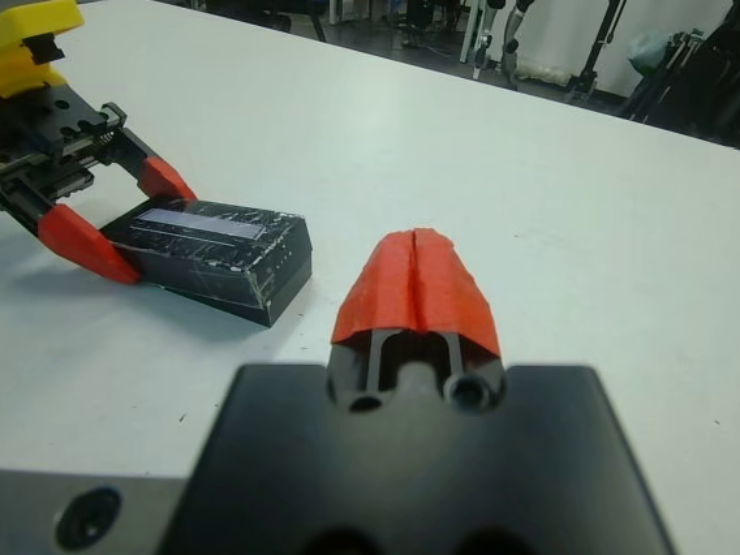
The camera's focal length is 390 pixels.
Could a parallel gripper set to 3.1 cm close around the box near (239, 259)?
No
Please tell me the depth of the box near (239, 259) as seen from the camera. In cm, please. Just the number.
19.5
